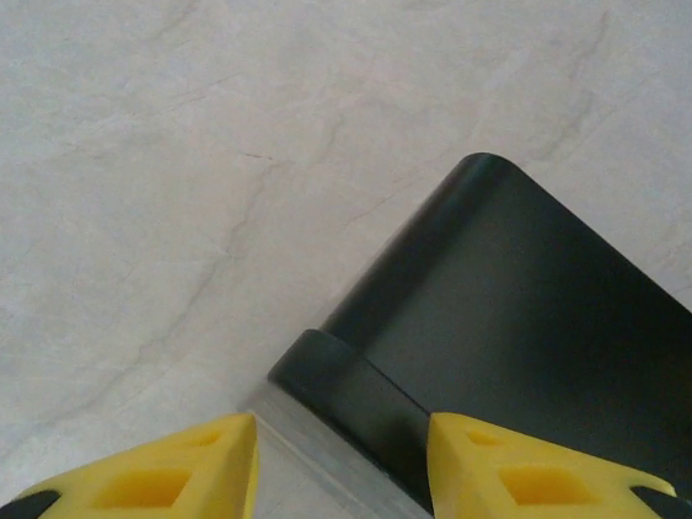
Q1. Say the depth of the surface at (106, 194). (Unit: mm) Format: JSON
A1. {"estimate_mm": 276}

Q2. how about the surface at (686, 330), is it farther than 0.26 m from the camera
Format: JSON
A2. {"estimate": false}

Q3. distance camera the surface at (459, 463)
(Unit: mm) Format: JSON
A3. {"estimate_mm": 72}

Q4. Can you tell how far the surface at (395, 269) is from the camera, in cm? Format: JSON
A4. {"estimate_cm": 12.5}

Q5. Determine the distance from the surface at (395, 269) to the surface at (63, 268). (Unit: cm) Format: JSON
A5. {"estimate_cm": 21.4}

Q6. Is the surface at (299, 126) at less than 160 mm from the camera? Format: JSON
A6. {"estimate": false}

